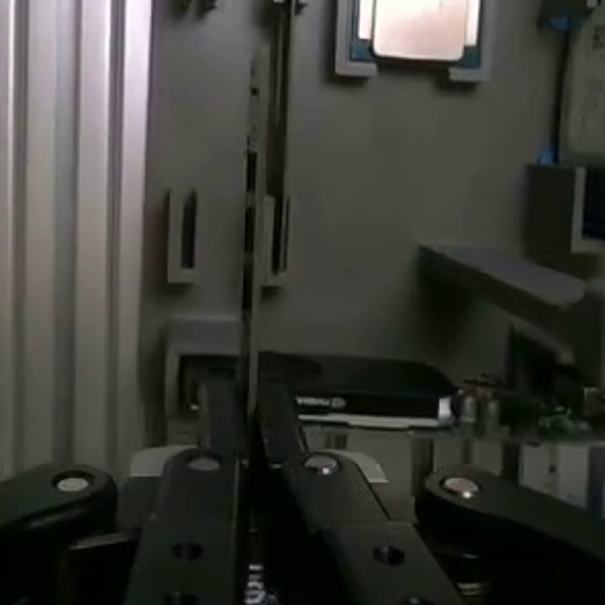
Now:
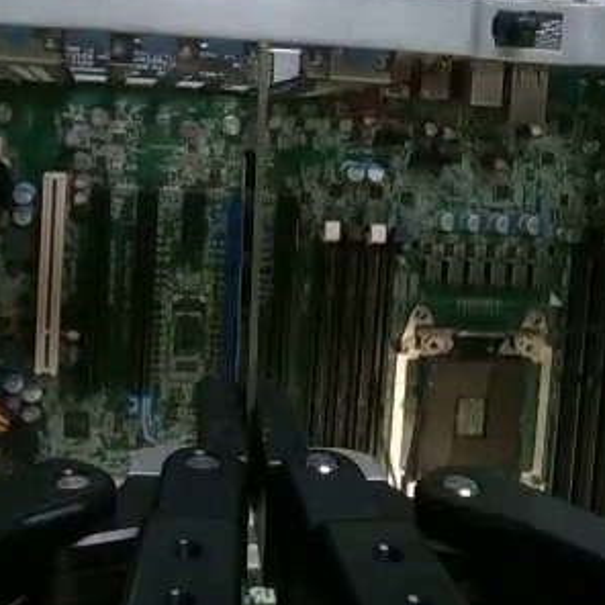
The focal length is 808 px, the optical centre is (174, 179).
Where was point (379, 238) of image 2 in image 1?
out of view
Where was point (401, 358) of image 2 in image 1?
out of view
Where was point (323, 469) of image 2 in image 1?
on the gripper
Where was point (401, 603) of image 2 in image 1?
on the gripper
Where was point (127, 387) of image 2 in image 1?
out of view
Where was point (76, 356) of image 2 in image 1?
out of view
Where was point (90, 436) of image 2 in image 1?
out of view
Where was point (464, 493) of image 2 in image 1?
on the gripper
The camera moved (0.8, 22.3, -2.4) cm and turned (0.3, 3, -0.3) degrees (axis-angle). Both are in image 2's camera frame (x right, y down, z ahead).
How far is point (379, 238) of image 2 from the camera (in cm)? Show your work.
In image 1: out of view, so can't triangulate
Depth ≈ 34.9 cm
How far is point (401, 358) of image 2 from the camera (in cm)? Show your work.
In image 1: out of view, so can't triangulate
Depth ≈ 37.3 cm
